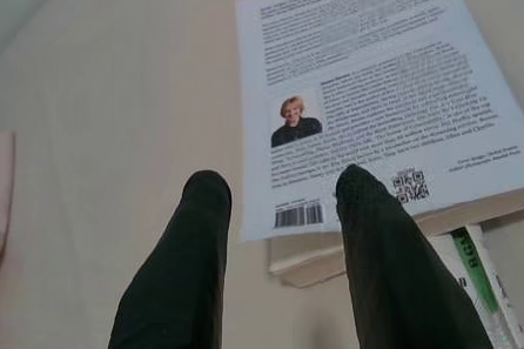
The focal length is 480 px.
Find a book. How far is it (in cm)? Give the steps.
Pixel: (369, 69)
Edge pixels: (244, 152), (496, 64)
Span in the image = √((496 - 244)² + (152 - 64)²) = 267 px
Real span ≈ 14.2 cm
Distance from the camera = focal length · real span / span in the image = 480 · 14.2 / 267 = 25.5 cm
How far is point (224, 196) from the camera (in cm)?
9.8
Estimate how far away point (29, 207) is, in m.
0.527
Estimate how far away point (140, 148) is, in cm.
43.4
